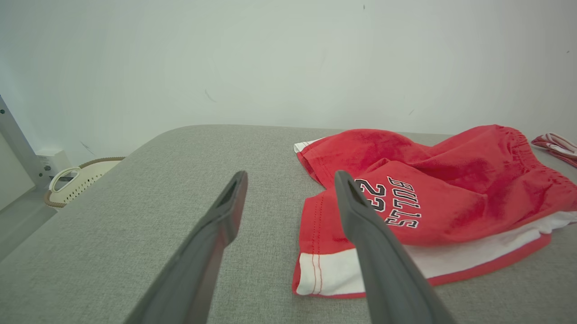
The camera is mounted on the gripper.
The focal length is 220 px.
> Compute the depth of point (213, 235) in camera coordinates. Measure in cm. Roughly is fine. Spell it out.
Seven centimetres
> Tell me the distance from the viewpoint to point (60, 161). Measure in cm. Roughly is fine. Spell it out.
Seventy centimetres
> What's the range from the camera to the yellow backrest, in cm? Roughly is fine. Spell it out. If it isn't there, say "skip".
skip
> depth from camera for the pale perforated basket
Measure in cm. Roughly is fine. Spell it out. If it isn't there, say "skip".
Sixty-two centimetres
